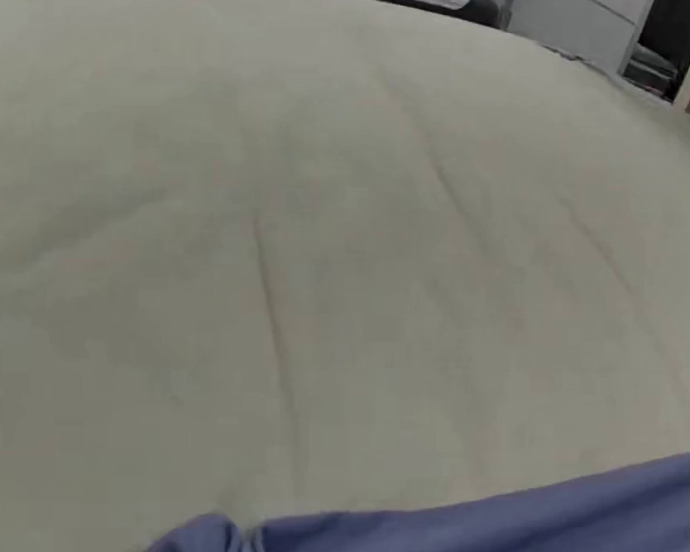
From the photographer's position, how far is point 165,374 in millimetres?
134

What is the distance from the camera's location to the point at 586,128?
17.79 inches

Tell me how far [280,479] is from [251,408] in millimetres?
24

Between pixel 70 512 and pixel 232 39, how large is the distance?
0.396m

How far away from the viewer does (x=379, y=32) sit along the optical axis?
0.498 meters

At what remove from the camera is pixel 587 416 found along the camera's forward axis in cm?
17.0

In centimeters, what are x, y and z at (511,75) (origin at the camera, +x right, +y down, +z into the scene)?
(20.2, -23.3, 51.3)

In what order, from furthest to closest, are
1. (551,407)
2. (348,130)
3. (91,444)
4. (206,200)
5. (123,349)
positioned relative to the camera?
1. (348,130)
2. (206,200)
3. (551,407)
4. (123,349)
5. (91,444)

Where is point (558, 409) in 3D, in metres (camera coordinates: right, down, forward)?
(0.084, 0.046, 0.168)

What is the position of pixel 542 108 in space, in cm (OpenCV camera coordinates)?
(20.4, -17.1, 44.6)

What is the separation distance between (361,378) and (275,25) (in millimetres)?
415

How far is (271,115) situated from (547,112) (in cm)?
30.2

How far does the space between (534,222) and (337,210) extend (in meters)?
0.121

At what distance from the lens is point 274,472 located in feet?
0.398

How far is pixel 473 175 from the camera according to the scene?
0.281 m

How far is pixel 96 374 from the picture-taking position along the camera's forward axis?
0.127 m

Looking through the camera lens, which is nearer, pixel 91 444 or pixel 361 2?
pixel 91 444

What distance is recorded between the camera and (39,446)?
0.345 feet

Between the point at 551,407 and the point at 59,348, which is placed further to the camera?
the point at 551,407

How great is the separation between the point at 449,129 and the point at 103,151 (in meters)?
0.225

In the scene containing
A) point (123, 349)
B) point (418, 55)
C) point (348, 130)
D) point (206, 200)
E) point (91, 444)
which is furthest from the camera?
point (418, 55)

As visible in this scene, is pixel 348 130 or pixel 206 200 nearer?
pixel 206 200

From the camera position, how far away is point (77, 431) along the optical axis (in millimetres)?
112
